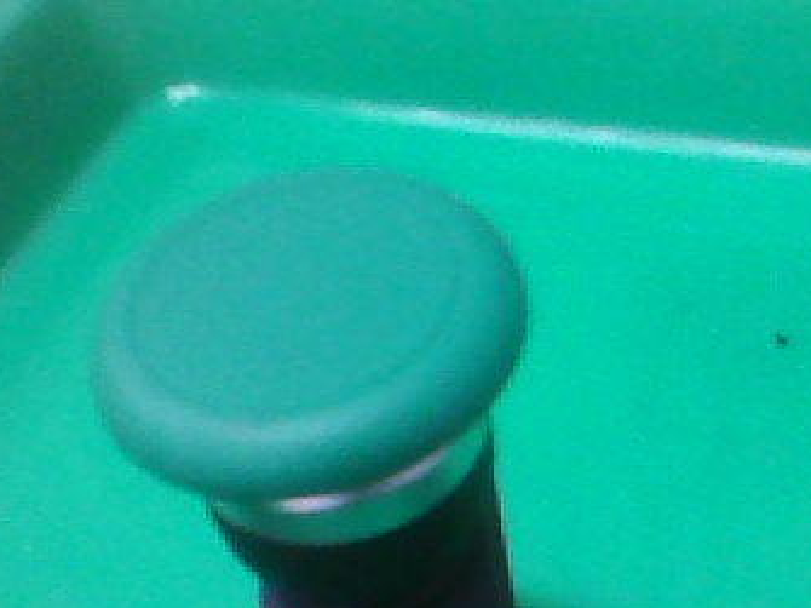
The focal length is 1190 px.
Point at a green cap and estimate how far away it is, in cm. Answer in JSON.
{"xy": [323, 328], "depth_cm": 10.2}
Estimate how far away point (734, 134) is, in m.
0.22
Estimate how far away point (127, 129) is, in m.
0.26
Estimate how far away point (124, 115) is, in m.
0.26
